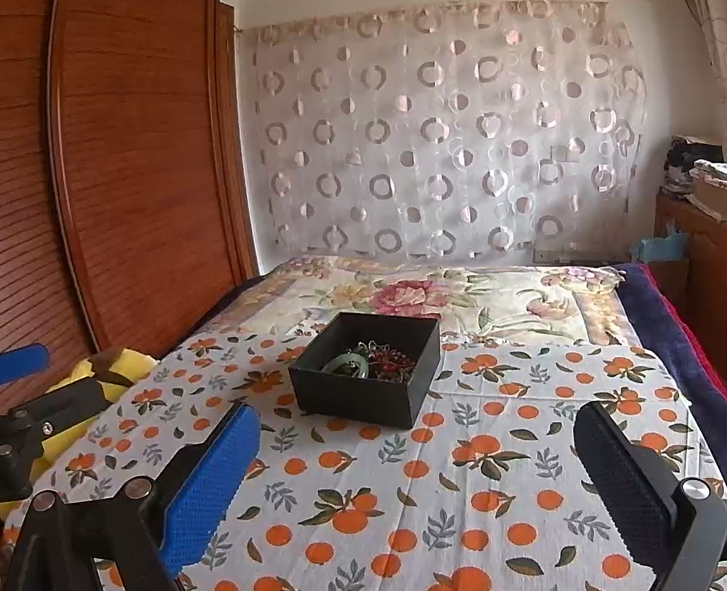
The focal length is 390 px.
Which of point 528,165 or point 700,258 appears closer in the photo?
point 700,258

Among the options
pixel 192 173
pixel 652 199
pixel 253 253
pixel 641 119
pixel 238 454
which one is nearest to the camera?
pixel 238 454

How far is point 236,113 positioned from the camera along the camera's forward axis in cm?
219.1

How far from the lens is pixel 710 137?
4.628 feet

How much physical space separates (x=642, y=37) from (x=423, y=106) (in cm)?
136.6

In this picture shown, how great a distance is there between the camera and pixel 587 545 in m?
0.20

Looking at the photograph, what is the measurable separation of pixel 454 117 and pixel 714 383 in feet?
5.86

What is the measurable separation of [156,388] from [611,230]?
221.5cm

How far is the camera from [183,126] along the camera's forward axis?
1.14m

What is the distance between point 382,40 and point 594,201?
149.0cm

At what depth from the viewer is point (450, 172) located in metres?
2.04

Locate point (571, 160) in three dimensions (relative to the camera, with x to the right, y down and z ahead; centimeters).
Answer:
(109.7, -73.8, 178.8)

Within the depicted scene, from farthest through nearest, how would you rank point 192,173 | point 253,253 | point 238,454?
point 253,253
point 192,173
point 238,454

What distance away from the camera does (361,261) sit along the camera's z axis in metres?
1.65

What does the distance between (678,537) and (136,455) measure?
45.1 centimetres

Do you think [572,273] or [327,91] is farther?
[327,91]

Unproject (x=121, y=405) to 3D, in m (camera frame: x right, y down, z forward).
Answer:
(-0.330, 0.142, 0.434)

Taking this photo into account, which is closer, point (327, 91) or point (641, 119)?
point (641, 119)

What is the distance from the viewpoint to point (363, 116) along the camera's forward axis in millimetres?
2043

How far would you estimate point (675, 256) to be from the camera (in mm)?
1403

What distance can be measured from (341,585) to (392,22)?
7.643 ft

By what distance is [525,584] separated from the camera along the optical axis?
0.19 m

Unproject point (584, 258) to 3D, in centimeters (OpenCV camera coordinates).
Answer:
(124.3, -21.5, 194.9)
